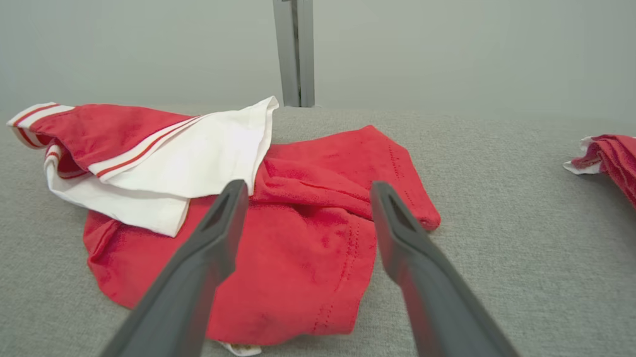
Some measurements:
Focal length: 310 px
The z-distance from the camera to the garment near (299, 233) is 19.9 centimetres.
In the real scene, the spot at pixel (199, 279) and the garment near (299, 233) are separated by 13.0 centimetres, point to point.
The direct distance between the spot at pixel (4, 258) and the spot at pixel (455, 252) works out to 33.3 centimetres.
The spot at pixel (4, 258) lies at roughly 21.7 centimetres from the camera.
